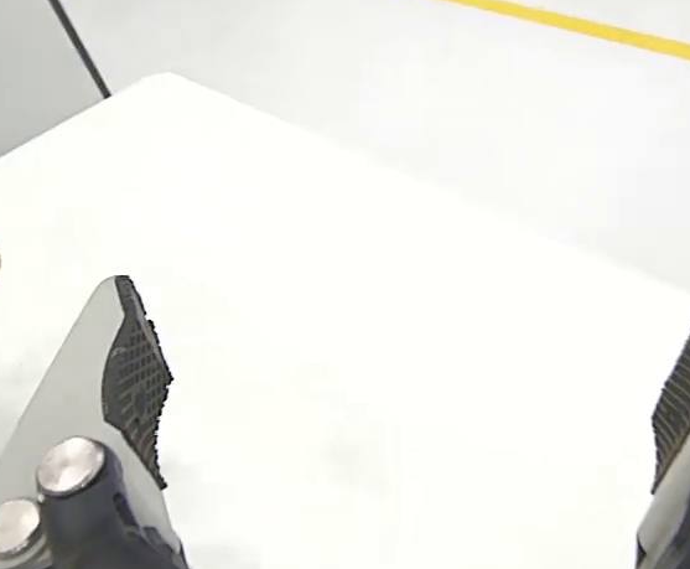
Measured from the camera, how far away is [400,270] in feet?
1.696

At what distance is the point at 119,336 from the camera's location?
11.3 cm

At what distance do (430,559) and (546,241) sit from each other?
0.882 ft

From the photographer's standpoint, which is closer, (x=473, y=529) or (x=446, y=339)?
(x=473, y=529)

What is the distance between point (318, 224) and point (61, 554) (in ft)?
1.684

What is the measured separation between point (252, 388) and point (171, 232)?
0.735ft

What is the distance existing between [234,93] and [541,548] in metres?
2.065

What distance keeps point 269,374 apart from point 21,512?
1.294 ft

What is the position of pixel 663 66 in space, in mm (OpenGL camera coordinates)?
(980, 684, -1706)

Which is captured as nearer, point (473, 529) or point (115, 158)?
point (473, 529)

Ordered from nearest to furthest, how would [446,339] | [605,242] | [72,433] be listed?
1. [72,433]
2. [446,339]
3. [605,242]

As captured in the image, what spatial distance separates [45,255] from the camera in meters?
0.643

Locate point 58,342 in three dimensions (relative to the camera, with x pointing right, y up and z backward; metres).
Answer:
(-0.247, -0.051, -0.560)

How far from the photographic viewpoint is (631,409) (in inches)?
14.94

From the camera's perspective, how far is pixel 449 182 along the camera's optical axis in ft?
5.220

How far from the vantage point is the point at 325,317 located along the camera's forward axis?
0.503 meters

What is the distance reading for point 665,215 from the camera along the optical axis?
132.5cm

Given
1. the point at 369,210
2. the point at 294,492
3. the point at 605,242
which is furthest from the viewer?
the point at 605,242

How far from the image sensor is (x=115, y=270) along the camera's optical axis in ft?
1.989

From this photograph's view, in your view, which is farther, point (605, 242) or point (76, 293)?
point (605, 242)

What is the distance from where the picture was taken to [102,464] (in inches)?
3.35

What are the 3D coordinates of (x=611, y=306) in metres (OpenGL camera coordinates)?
(0.199, -0.021, -0.435)

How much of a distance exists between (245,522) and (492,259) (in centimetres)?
26.8
